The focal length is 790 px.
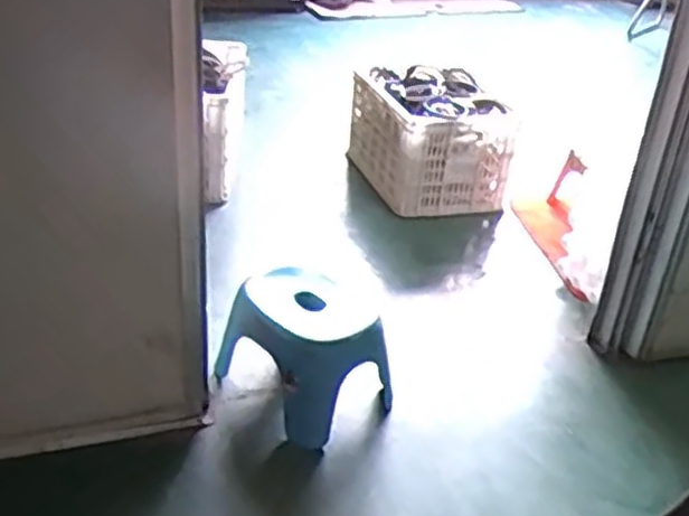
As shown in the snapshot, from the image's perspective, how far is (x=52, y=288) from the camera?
0.984m

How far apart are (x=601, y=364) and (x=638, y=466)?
0.832 ft

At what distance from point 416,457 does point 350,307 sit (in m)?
0.266

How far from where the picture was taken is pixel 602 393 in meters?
1.496

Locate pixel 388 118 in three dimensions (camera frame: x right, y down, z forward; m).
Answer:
(0.107, -0.338, 1.906)

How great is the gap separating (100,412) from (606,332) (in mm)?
956

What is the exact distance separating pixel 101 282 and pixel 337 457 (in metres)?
0.488

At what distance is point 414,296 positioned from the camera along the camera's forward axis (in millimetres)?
1702

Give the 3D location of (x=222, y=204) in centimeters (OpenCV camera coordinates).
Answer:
(-27.4, -12.0, 176.3)

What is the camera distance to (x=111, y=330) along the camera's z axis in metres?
1.089

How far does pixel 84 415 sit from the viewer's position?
3.846ft

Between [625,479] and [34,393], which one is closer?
[34,393]

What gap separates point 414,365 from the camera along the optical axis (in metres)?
1.480

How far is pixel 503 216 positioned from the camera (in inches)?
77.75

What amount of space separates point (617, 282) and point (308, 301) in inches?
23.71

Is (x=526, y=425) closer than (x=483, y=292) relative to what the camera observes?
Yes

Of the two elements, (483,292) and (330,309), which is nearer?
(330,309)

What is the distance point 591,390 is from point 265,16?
177.1 centimetres

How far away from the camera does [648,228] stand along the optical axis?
1.431 m

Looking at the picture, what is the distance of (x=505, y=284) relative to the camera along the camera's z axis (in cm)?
174.8

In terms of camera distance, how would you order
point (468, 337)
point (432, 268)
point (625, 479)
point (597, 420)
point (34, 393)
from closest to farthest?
point (34, 393) → point (625, 479) → point (597, 420) → point (468, 337) → point (432, 268)

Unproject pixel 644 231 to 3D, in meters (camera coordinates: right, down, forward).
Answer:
(0.545, -0.049, 1.435)

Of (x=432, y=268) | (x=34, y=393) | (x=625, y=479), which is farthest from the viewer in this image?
(x=432, y=268)
